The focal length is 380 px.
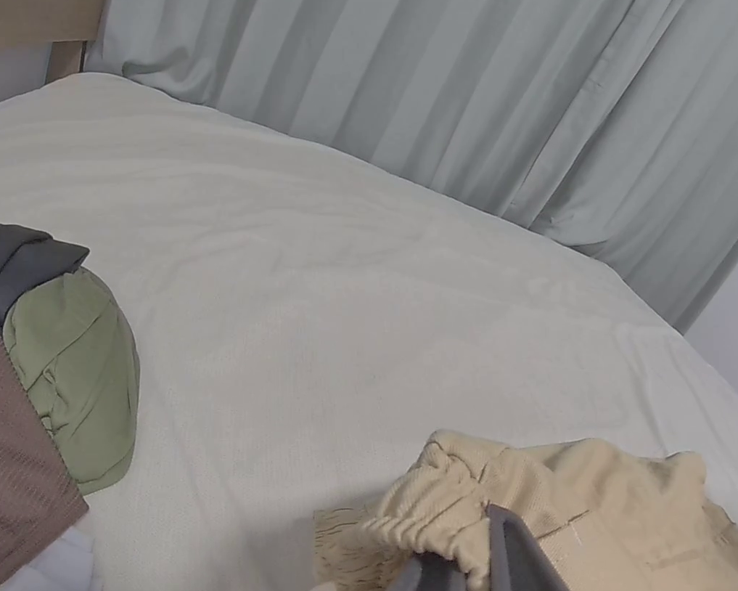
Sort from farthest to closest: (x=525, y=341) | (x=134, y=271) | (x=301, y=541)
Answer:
(x=525, y=341), (x=134, y=271), (x=301, y=541)

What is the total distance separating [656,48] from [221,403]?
1.567m

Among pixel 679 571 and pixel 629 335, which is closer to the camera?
pixel 679 571

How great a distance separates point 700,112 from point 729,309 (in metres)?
1.088

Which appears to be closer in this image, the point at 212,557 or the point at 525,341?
the point at 212,557

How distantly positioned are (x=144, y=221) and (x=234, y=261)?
0.117 m

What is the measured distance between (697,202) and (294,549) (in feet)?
6.212

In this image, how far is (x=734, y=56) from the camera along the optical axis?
867 millimetres

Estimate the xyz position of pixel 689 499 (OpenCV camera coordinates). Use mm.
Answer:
(272, 183, 224)

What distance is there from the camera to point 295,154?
0.884m

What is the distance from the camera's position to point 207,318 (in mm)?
326

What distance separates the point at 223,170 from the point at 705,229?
6.305 ft

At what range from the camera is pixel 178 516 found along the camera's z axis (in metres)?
0.188

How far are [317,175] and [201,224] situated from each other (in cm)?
39.5

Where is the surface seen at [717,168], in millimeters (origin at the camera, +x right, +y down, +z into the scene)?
(1465, -596, 1140)

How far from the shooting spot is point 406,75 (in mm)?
1003

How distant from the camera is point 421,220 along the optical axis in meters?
0.812

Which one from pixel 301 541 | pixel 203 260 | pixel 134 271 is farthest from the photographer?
pixel 203 260

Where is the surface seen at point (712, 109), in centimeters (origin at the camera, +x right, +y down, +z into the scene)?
(129.3, -78.2, 99.7)

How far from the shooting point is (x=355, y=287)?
0.456 m

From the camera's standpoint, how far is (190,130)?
734 mm

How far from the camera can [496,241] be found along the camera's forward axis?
3.039 ft

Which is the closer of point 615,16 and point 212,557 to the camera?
point 212,557
